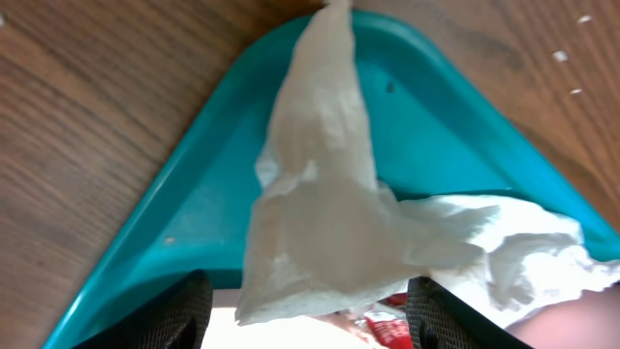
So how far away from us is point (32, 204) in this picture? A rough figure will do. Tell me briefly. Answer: I'd say 13 cm.
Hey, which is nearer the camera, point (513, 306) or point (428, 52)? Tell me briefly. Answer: The closer one is point (428, 52).
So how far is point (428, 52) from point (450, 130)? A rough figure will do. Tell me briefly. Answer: That's roughly 3 cm.
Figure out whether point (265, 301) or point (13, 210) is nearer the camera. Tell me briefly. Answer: Point (265, 301), I think.
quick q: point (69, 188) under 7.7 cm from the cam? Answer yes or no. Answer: No
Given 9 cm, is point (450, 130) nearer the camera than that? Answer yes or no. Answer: No
